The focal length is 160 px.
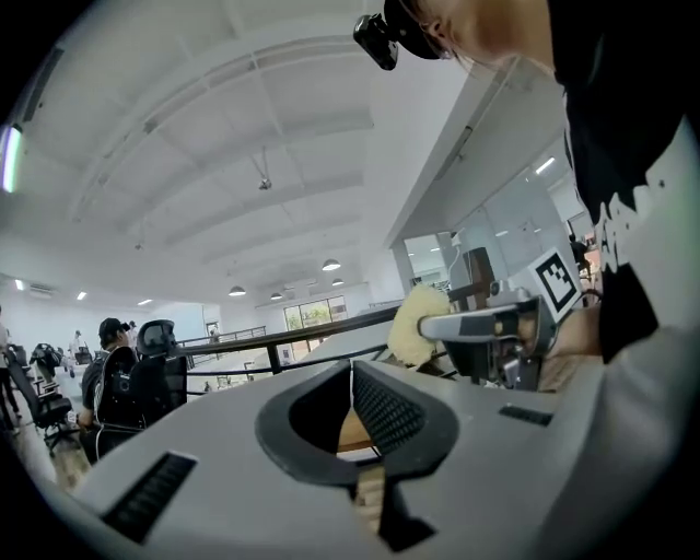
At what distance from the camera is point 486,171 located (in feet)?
6.60

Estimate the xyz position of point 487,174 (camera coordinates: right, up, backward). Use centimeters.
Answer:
(237.4, 182.2, -205.0)

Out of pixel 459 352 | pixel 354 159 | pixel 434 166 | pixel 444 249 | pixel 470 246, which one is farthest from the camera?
pixel 444 249

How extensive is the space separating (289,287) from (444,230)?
18.981 ft

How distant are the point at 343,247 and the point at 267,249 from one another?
276.9 centimetres

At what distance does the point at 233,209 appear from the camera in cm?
330.9

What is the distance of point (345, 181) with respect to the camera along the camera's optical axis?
3.46 metres

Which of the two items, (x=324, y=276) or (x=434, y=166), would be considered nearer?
(x=434, y=166)

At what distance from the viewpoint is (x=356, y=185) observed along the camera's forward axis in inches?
138.63

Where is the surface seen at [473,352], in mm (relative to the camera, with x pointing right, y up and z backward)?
(139, -82, -152)

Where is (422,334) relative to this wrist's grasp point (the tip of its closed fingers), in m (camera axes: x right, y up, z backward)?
(0.075, -0.007, -0.062)

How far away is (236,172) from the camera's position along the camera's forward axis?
2382mm

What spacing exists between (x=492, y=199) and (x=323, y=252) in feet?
17.24

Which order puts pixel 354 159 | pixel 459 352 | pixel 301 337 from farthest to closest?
pixel 354 159
pixel 301 337
pixel 459 352

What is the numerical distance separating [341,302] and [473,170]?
6167 mm

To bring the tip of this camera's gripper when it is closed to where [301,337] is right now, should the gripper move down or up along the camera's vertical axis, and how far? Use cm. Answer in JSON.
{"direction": "down", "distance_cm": 32.1}

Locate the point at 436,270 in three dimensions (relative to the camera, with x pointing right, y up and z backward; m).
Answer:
(2.353, 0.256, -4.116)

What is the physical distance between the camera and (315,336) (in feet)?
3.40

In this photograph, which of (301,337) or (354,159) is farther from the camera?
(354,159)

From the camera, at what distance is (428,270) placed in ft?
13.69

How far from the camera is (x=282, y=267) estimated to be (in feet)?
19.67

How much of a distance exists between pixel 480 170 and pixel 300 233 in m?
4.76

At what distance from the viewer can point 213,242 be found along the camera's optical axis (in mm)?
4117

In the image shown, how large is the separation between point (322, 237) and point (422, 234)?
3207 mm

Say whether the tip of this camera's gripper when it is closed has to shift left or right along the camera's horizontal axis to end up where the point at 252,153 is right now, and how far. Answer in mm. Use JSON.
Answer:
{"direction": "left", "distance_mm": 1534}

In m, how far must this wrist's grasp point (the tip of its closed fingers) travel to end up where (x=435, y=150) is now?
1.76

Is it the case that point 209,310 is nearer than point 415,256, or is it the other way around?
point 415,256
